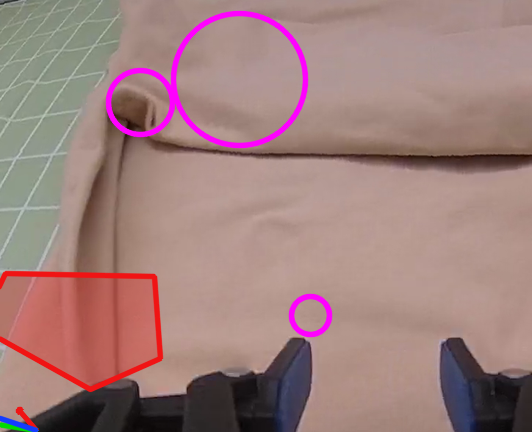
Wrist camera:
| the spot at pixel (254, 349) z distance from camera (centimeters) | 22 |
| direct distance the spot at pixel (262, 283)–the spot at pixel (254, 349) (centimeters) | 3 |
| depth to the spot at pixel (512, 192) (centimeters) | 23 |
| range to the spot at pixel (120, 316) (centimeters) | 24 |
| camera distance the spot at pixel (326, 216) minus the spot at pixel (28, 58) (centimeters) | -23 |
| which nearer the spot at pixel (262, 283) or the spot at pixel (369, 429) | spot at pixel (369, 429) |
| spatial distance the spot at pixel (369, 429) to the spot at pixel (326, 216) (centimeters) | 10 |
